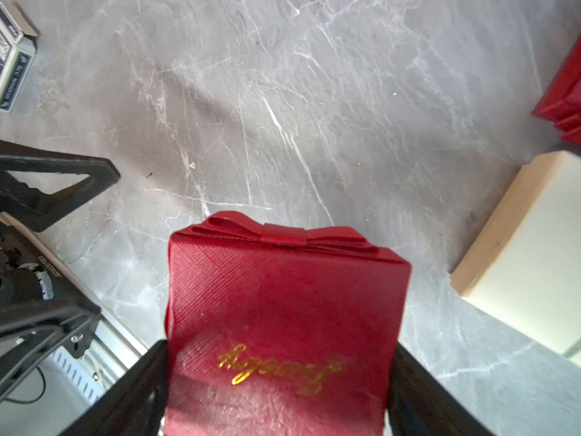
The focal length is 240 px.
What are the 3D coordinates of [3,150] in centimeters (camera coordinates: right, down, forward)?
(-15.2, -3.3, 11.9)

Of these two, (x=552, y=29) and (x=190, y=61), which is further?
(x=190, y=61)

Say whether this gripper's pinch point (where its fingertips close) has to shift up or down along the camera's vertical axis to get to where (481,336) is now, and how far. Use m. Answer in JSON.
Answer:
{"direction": "down", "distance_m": 0.029}

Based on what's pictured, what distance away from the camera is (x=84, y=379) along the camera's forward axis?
11.90 inches

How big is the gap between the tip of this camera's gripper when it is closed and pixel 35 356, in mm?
103

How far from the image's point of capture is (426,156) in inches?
7.11

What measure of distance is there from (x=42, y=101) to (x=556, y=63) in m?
0.494

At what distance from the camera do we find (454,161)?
17.6 cm

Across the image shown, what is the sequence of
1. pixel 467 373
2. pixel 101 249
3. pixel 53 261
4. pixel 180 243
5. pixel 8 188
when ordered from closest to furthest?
1. pixel 180 243
2. pixel 8 188
3. pixel 467 373
4. pixel 101 249
5. pixel 53 261

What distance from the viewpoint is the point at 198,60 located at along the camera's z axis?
0.222 m

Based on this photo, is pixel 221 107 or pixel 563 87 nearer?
pixel 563 87

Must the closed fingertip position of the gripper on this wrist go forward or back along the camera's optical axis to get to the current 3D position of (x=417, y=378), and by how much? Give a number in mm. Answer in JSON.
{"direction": "back", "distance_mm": 19}

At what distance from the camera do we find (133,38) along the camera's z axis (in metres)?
0.239

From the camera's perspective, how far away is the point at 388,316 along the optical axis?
8.5 centimetres

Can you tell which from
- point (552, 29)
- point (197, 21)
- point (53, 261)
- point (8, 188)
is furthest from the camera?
point (53, 261)

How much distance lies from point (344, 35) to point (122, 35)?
0.759 ft

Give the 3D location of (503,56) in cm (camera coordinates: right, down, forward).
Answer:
(13.7, -9.7, 16.4)

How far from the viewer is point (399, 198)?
18.8cm

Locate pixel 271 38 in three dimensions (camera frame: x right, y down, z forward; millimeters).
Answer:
(-17, -141, 202)

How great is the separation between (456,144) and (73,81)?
393 mm

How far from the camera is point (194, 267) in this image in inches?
3.28

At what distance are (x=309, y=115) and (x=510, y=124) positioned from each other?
0.439 ft

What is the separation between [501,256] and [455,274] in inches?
1.35

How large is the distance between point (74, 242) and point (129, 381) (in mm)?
311

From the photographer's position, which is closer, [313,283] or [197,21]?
[313,283]

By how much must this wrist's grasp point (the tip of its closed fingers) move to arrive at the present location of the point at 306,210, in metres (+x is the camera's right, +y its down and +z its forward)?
(0.018, -0.055, 0.111)

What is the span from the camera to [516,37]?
0.161 metres
